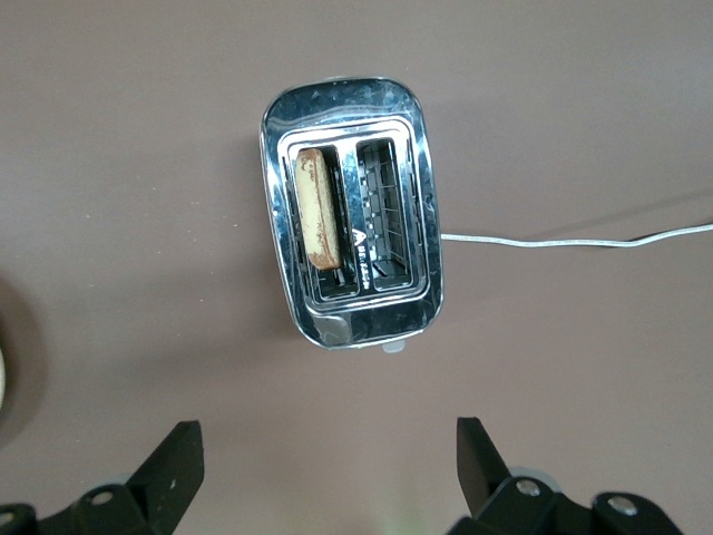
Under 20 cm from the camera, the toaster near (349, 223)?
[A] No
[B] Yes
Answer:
A
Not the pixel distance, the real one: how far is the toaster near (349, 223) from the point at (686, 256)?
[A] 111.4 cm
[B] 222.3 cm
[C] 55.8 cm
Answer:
C
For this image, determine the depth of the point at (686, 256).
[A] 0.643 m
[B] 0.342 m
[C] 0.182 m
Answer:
A
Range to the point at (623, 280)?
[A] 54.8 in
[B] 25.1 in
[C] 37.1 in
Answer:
B
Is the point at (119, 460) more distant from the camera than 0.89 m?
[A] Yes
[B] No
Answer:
B
